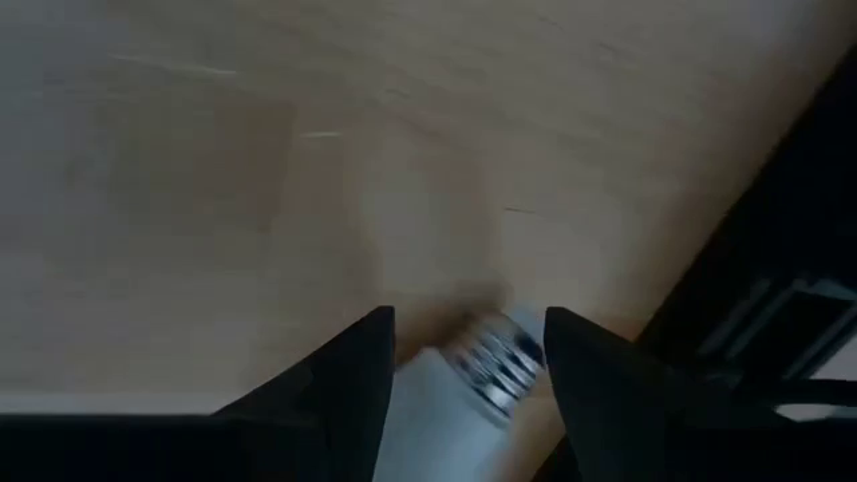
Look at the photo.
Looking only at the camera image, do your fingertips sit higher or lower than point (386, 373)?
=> Higher
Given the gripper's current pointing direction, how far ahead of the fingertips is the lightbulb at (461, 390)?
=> 1.1 centimeters
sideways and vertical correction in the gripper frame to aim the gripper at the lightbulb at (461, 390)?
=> Left: 0.2 centimeters, down: 3.2 centimeters
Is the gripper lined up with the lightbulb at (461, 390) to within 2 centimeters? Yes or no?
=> No
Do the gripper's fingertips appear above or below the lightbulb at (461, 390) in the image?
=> Above
